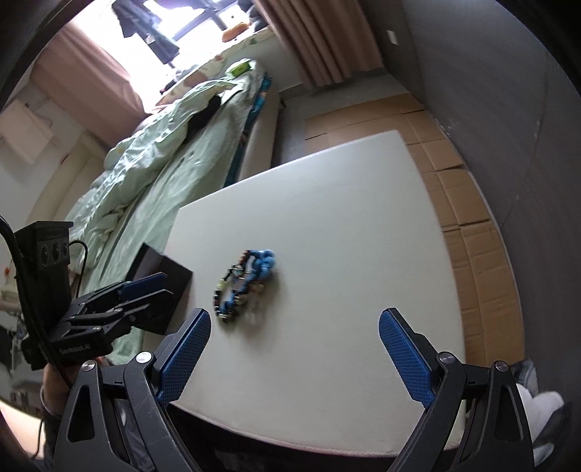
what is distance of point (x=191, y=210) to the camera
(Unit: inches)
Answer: 15.8 in
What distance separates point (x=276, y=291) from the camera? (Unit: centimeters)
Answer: 23.2 cm
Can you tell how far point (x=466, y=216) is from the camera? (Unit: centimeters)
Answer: 55.0 cm
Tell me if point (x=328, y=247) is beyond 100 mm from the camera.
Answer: yes
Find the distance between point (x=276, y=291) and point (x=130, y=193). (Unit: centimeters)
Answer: 81.4 cm
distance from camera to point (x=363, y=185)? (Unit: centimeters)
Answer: 23.9 cm
